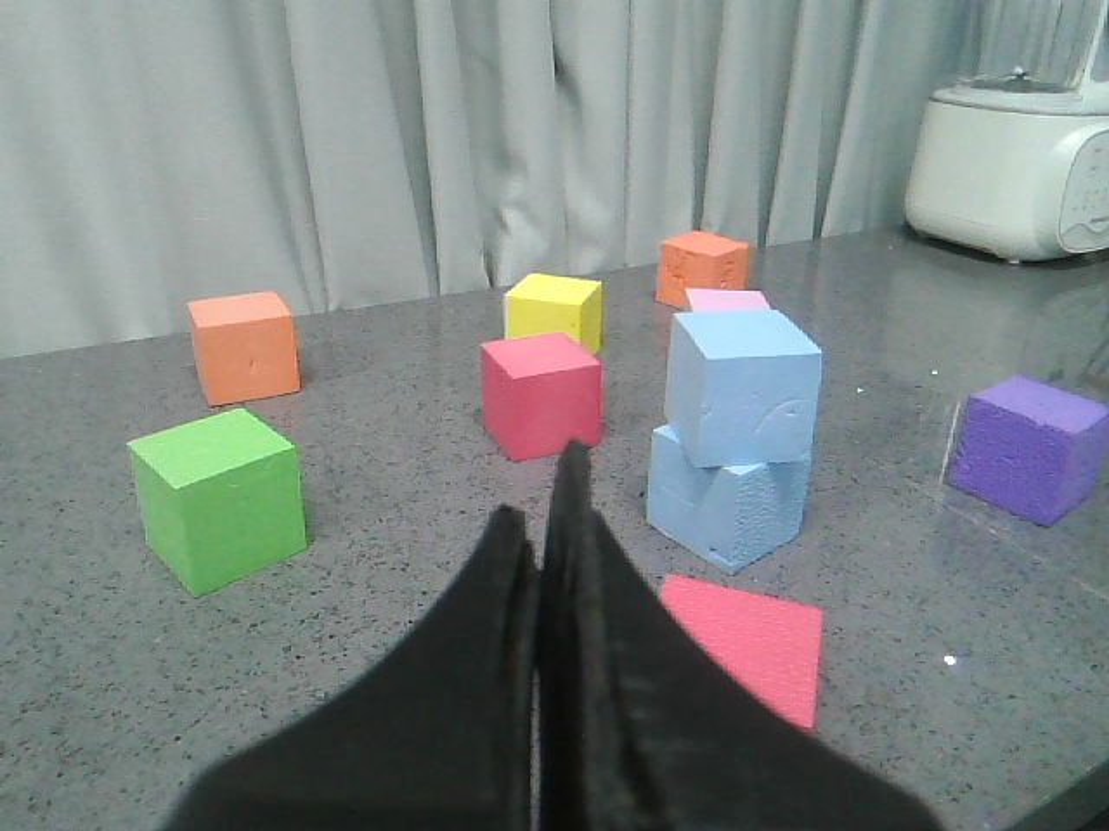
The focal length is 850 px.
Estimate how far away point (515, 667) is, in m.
0.088
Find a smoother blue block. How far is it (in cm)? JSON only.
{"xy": [742, 386], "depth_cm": 40.4}
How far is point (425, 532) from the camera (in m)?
0.467
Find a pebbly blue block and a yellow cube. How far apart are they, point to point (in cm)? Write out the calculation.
Pebbly blue block: pixel (728, 499), depth ~ 42.6 cm
Yellow cube: pixel (555, 312), depth ~ 64.4 cm
Gap across the image ~ 14.1 cm
Depth gap = 64.4 - 42.6 = 21.8 cm
Distance = sqrt(gap across the image**2 + depth gap**2) = sqrt(14.1**2 + 21.8**2) = 26.0 cm
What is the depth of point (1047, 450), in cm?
47.4
